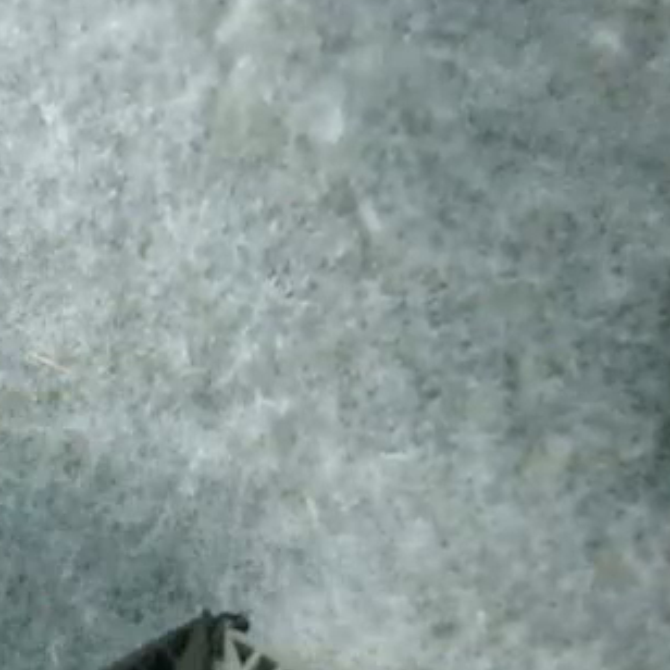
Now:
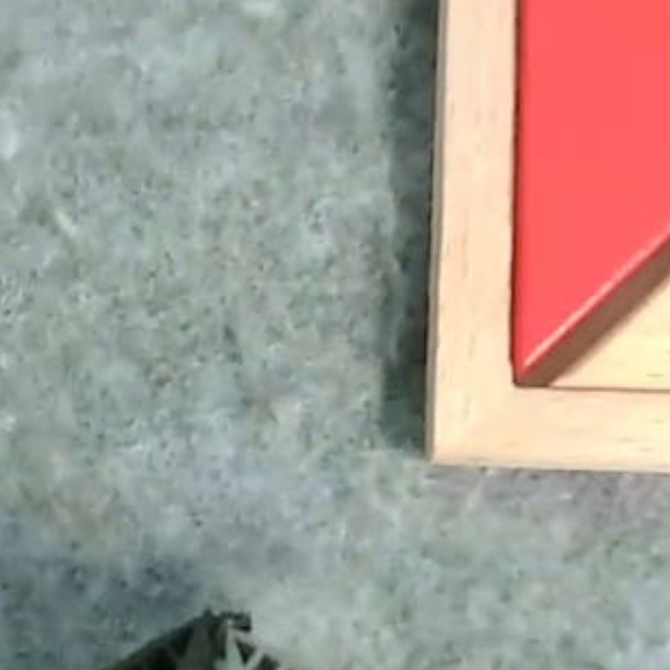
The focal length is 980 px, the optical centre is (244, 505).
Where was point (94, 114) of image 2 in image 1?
[413, 114]
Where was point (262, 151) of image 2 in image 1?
[578, 183]
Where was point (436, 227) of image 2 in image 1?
out of view
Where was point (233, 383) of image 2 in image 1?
[504, 410]
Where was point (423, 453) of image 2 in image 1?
out of view
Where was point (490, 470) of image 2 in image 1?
out of view
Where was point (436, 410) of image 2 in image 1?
out of view
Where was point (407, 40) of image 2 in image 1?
out of view
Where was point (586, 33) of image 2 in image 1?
out of view
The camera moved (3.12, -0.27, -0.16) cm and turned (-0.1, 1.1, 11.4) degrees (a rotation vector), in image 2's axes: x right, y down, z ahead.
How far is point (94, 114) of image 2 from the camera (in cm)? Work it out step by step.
Same point in image 1: (413, 114)
Lens distortion: small
Corrected for the turn = (413, 114) rotated by (0.1, -1.1, -11.4) degrees = (313, 89)
Shift in x = 313 − 94 = 219 px
Pixels from centre = 313 − 244 = 69 px
Depth = (focal length × move right − pixels from centre × move ahead) ÷ shift = (980 × 3.12 − 69 × (-0.16)) ÷ 219 = (3057.6 − (-11.04)) ÷ 219 = 3068.64 ÷ 219 = 14.0 cm
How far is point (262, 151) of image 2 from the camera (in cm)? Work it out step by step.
Same point in image 1: (578, 183)
Lens distortion: small
Corrected for the turn = (578, 183) rotated by (0.1, -1.1, -11.4) degrees = (488, 125)
Shift in x = 488 − 262 = 226 px
Pixels from centre = 488 − 244 = 244 px
Depth = (focal length × move right − pixels from centre × move ahead) ÷ shift = (980 × 3.12 − 244 × (-0.16)) ÷ 226 = (3057.6 − (-39.04)) ÷ 226 = 3096.64 ÷ 226 = 13.7 cm
